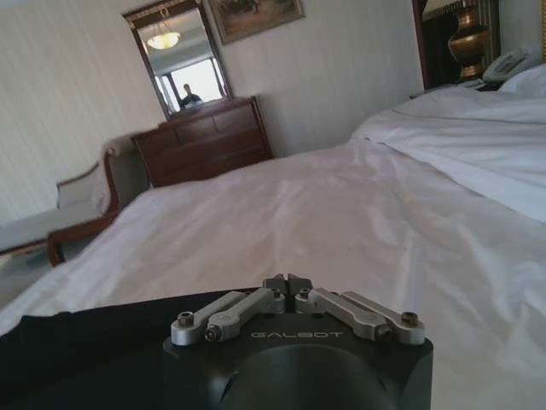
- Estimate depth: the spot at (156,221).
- Around 1.077 m.
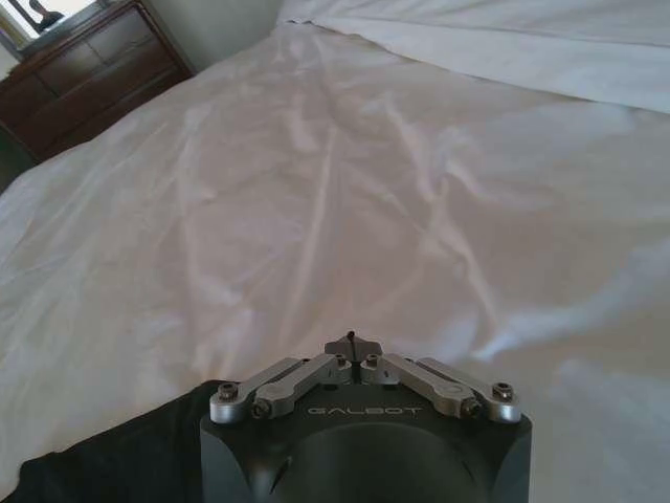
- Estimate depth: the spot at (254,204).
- Around 0.522 m.
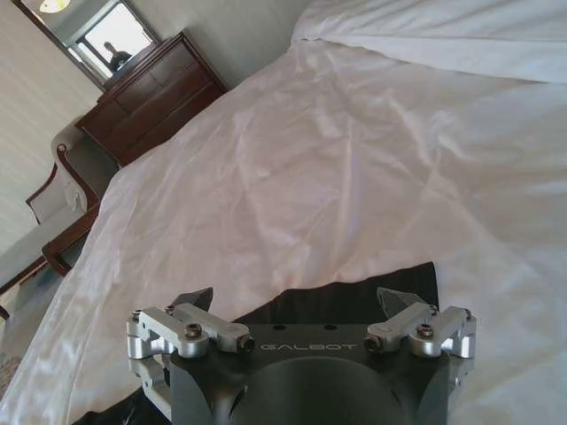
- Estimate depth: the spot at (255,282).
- Around 0.519 m.
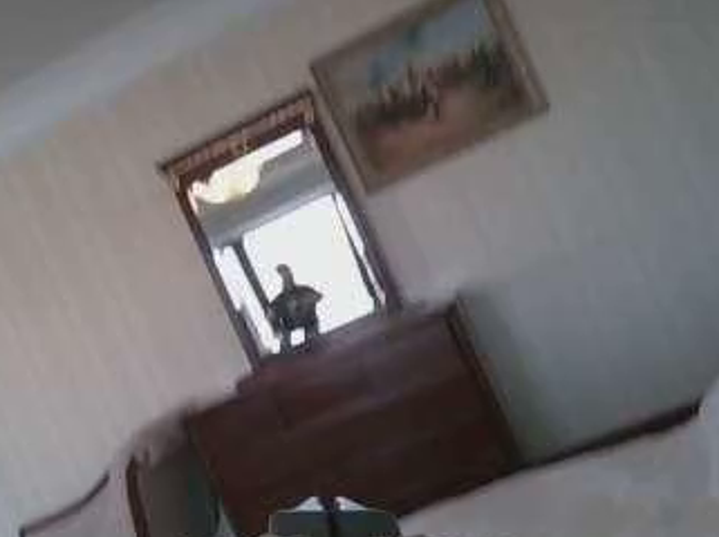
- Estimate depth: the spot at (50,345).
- Around 3.855 m.
